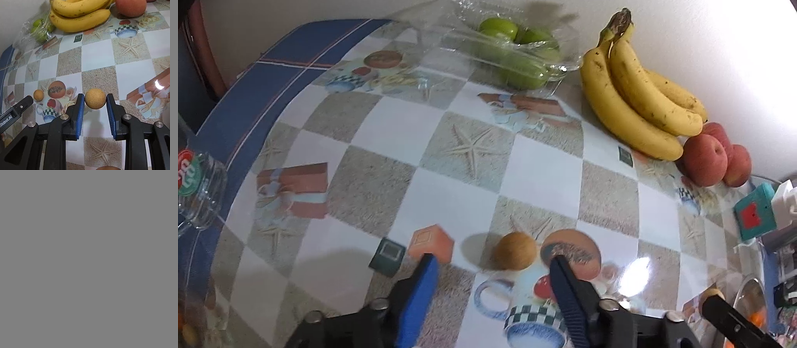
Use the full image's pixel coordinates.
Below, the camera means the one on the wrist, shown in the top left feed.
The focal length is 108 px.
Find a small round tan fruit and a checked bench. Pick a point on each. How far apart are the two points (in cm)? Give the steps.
Small round tan fruit: at (95, 98), depth ≈ 11.5 cm
Checked bench: at (94, 54), depth ≈ 21.3 cm
Difference across the image ≈ 6.3 cm
Depth difference = 21.3 - 11.5 = 9.8 cm
Distance = sqrt(difference across the image^2 + depth difference^2) = sqrt(6.3^2 + 9.8^2) = 11.7 cm
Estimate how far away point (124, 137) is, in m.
0.066
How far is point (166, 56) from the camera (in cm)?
15.8
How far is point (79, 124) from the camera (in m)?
0.076
